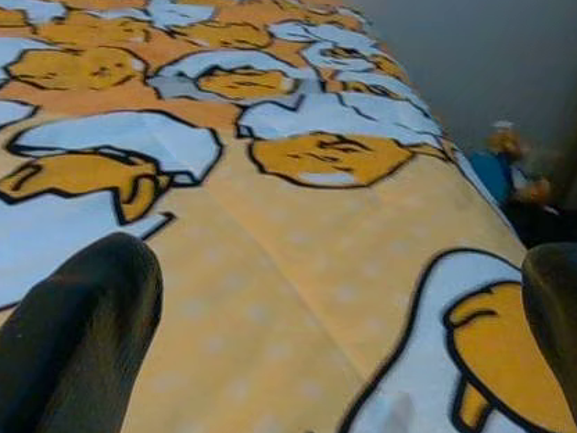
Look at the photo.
The estimated depth of the spot at pixel x=450, y=283 from the camera is 30.2 cm.
From the viewpoint of this photo, the spot at pixel x=179, y=151 is 39.6 cm away.
The camera is separated from the spot at pixel x=425, y=362 by 25.4 cm.
Of the spot at pixel x=52, y=332 and the spot at pixel x=472, y=246, the one with the larger depth is the spot at pixel x=472, y=246.
Along the camera's viewing axis, the spot at pixel x=158, y=171 is 36.7 cm out.
From the viewpoint of this photo, the spot at pixel x=509, y=160 is 118.1 cm away.
